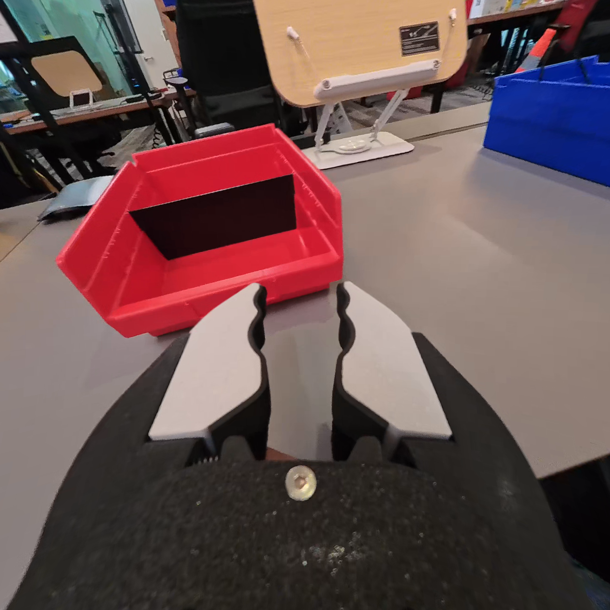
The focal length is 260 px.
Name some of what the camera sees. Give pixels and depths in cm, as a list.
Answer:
- white stand (363, 145): 54.9 cm
- red bin (214, 270): 31.7 cm
- blue bin (554, 125): 37.2 cm

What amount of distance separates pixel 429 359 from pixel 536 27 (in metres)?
3.866

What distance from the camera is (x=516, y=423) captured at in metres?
0.167

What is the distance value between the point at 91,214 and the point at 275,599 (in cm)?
29.4

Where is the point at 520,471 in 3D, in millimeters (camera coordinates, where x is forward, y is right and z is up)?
(54, 46, -35)

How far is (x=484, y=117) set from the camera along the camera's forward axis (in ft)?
2.037

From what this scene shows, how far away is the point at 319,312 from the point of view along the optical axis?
254 mm

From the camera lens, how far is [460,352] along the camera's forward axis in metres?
0.206

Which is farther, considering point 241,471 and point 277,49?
point 277,49

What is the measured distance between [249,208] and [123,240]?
14.3 cm

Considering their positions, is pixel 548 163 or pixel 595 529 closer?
pixel 595 529

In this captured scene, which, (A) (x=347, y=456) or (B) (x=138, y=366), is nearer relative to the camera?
(A) (x=347, y=456)

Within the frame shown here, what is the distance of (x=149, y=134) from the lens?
3.908 m

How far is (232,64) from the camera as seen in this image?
1.330 metres

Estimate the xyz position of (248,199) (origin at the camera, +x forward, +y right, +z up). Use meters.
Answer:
(0.316, -0.070, 0.130)

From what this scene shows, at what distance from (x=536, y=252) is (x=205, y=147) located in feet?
1.473

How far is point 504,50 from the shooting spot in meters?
3.849

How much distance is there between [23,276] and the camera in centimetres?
37.3
